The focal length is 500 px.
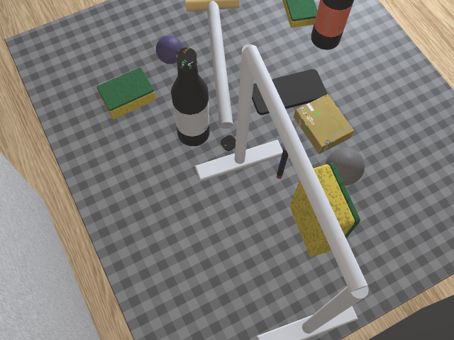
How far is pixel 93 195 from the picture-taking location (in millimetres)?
884

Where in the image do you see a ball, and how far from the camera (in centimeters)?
(168,49), 95.4 centimeters

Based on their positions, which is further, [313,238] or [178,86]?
[178,86]

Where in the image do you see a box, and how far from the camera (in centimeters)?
[323, 124], 91.5 centimeters

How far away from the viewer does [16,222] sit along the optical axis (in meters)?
1.151

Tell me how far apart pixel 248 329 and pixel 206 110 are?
0.360 metres

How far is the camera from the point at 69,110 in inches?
37.52

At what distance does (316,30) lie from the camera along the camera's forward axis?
99.1cm

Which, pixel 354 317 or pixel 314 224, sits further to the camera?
pixel 354 317

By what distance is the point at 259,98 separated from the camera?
96.1 cm

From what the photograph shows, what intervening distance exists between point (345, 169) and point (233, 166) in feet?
0.638

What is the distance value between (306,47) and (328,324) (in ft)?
1.784

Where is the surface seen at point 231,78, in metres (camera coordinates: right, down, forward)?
(0.009, -0.178, 0.987)

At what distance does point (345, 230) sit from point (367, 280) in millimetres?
314

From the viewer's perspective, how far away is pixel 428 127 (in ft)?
3.116

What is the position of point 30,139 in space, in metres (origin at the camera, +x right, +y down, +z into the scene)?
(-0.689, -0.106, 1.772)

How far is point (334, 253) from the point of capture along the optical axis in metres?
0.514

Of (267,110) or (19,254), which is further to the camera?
(19,254)

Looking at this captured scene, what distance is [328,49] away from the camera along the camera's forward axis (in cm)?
101.8
